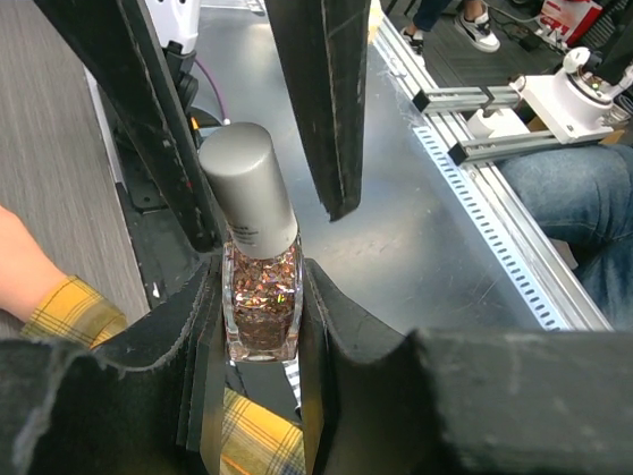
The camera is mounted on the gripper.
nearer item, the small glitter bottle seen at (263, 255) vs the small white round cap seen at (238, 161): the small white round cap
